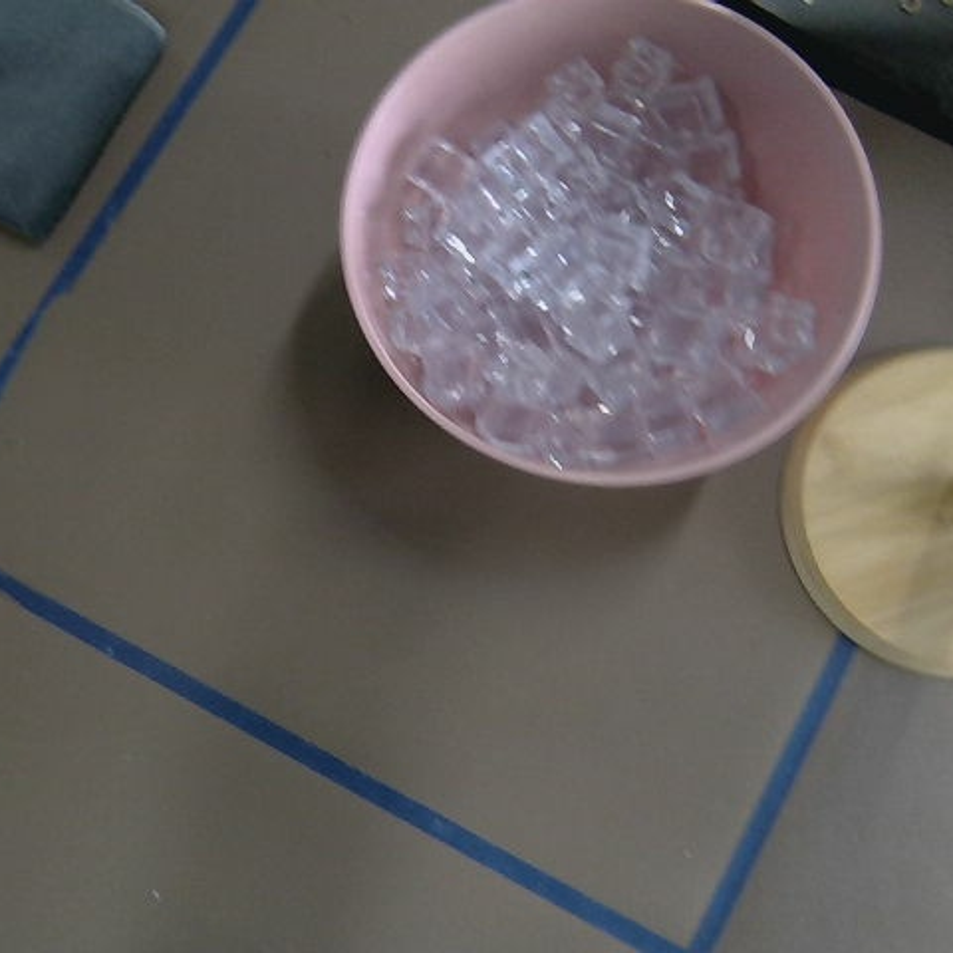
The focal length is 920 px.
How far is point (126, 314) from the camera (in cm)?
43.8
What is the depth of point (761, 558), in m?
0.42
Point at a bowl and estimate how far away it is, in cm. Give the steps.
Location: (481, 74)
Edges: (340, 243), (880, 243)
Size in pixels = 880 − 340 = 540 px
Actual size ≈ 19.9 cm
Depth = focal length × actual size / size in pixels = 920 × 19.9 / 540 = 33.9 cm
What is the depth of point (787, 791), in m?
0.40
